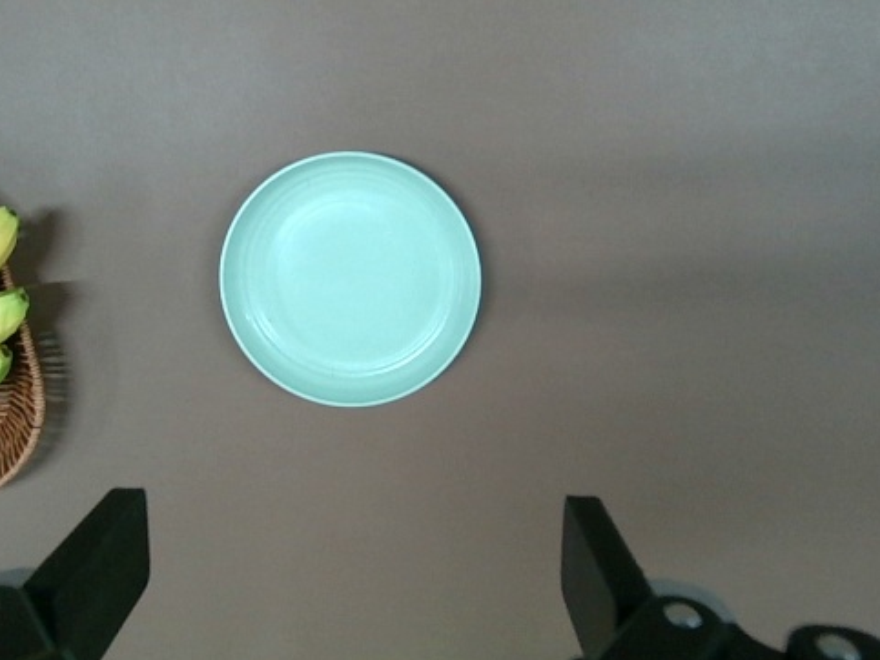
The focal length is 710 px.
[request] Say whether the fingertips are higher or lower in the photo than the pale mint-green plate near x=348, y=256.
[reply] lower
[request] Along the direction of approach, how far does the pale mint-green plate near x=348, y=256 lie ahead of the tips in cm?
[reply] approximately 40 cm
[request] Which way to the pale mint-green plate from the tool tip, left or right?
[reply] left
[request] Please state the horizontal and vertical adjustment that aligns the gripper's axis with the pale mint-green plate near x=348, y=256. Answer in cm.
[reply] left by 3 cm, up by 4 cm
